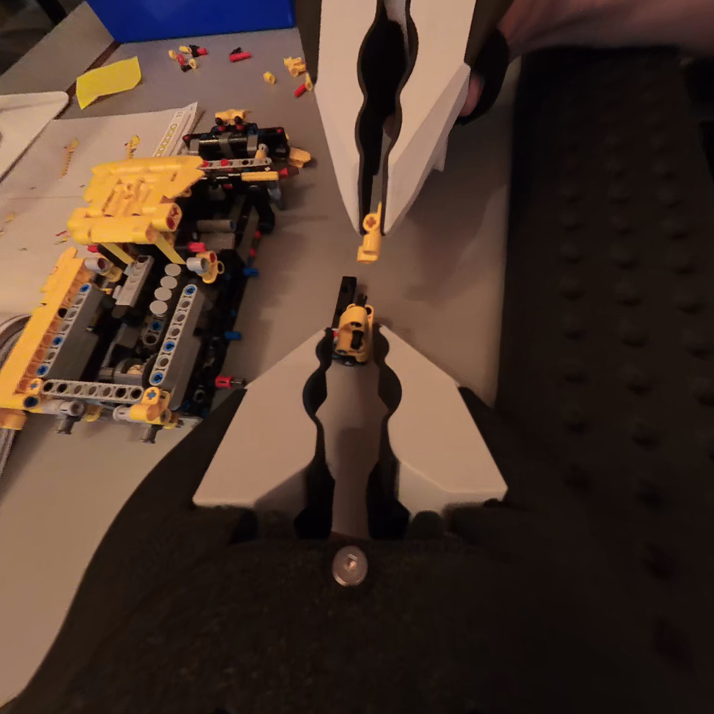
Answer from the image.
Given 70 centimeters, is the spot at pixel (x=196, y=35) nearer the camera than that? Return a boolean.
True
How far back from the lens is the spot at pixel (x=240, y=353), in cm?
~18.5 centimeters
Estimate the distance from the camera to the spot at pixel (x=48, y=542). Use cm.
~15.8 centimeters
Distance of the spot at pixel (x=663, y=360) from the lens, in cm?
~12.7 centimeters
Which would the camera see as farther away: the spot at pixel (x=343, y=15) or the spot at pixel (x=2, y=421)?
The spot at pixel (x=2, y=421)
